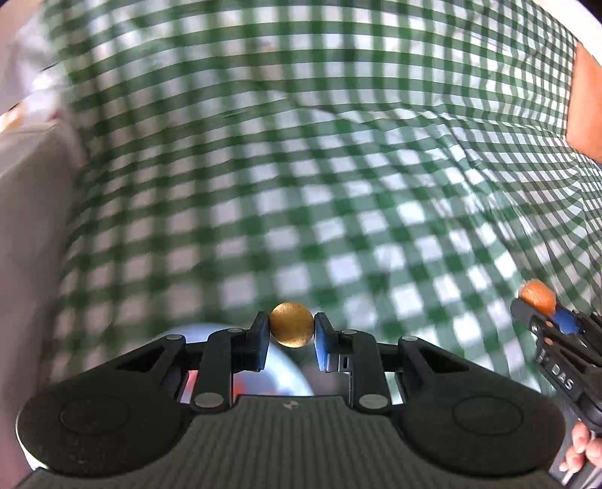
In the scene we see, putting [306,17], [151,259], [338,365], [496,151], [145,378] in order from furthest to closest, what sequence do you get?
[496,151]
[306,17]
[151,259]
[338,365]
[145,378]

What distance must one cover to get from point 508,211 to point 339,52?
0.407 meters

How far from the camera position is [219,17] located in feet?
1.083

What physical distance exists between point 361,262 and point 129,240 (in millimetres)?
291

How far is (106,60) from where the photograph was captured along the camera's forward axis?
31.6 centimetres

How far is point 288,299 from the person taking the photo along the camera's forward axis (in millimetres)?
289

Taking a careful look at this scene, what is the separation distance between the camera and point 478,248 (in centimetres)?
32.8

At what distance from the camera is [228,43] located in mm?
366

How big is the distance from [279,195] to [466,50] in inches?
21.97

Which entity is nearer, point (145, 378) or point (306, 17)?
point (145, 378)

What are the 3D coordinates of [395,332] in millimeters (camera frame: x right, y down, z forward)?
(106, 85, 268)

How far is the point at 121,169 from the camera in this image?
399 millimetres

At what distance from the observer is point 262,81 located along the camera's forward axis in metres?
0.417

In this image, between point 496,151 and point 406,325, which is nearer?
point 406,325

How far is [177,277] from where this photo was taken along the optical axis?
29.6 centimetres

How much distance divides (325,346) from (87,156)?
0.472m

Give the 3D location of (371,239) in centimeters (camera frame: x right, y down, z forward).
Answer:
(9.6, -1.5, 33.5)

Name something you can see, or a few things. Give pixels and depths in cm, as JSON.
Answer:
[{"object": "green-and-white checked cloth", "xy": [339, 196], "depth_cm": 36.7}, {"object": "pale blue plate", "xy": [286, 372], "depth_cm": 22.4}]
